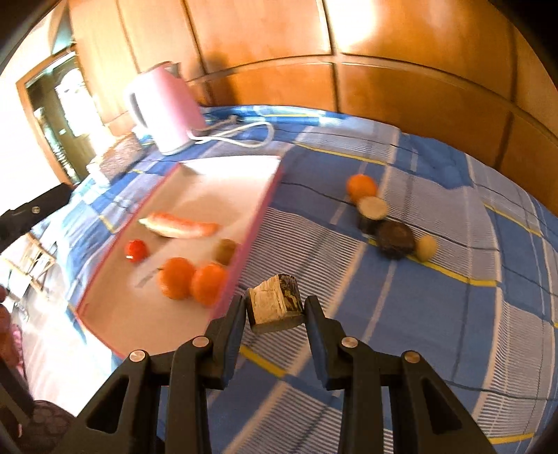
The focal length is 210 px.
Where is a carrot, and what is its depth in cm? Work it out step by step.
Location: (181, 227)
Edges: (176, 238), (180, 217)
Size in pixels = √((180 - 176)² + (238 - 217)²) = 21 px
Actual size ≈ 2.5 cm
Depth = focal length × actual size / size in pixels = 210 × 2.5 / 21 = 25.0 cm
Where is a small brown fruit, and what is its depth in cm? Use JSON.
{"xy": [226, 250], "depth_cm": 20.1}
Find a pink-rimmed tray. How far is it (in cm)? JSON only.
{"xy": [259, 209], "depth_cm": 23.2}
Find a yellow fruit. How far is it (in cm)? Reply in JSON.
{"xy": [426, 248], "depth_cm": 17.5}
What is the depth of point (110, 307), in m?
0.200
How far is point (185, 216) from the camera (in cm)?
28.2
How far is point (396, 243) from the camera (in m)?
0.184
